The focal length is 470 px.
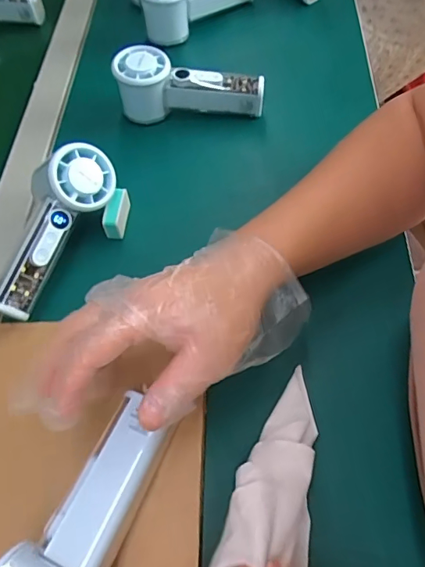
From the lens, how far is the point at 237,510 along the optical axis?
287 mm

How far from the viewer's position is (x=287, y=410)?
0.342 m

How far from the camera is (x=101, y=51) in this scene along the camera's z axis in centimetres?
56.1

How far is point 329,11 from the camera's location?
0.589 metres

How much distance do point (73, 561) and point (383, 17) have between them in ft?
3.070

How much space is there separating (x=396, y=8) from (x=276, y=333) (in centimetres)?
79.7

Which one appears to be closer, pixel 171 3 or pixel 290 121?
pixel 171 3

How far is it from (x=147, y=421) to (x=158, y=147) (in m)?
0.353

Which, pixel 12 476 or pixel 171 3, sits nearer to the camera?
pixel 12 476

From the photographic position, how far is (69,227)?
39.3cm

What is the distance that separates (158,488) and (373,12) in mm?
869

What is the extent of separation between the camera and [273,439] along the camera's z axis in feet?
1.062

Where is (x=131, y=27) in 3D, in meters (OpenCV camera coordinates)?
(-0.104, -0.328, 0.582)

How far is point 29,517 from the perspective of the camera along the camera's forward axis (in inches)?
14.42

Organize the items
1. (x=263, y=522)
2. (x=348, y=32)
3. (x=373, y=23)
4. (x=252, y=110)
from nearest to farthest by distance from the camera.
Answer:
(x=263, y=522) → (x=252, y=110) → (x=348, y=32) → (x=373, y=23)

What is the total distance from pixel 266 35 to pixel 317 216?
1.241 ft

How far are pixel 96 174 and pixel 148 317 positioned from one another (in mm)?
182

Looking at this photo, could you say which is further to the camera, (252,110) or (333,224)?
(252,110)

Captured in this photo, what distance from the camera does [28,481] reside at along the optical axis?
371mm

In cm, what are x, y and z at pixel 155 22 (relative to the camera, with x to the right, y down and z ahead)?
(-6.8, -31.1, 53.7)

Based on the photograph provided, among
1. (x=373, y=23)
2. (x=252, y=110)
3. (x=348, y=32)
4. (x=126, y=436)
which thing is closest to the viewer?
(x=126, y=436)

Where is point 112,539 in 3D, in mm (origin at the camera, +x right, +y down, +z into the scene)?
(-57, 146, 283)

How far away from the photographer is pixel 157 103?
47.2 cm
